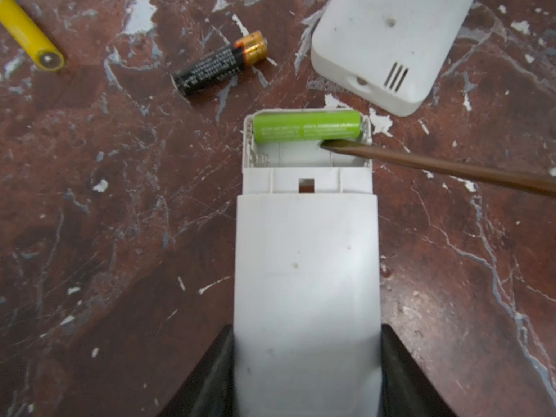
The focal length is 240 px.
- Before approaching the black battery near column 220, row 63, how far must I move horizontally and vertically to be lined up? If something is missing from the image, reply 'unknown'.
- left by 37 mm, up by 91 mm
- How far is the yellow battery near column 22, row 30 from the fingertips, broken down into sideways, up-down and forward-back? If something is missing from the image, reply 'unknown'.
- left by 124 mm, up by 103 mm, forward by 66 mm
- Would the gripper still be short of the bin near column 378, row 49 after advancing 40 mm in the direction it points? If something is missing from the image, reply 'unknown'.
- unknown
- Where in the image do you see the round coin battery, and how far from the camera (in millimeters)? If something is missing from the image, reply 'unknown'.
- unknown
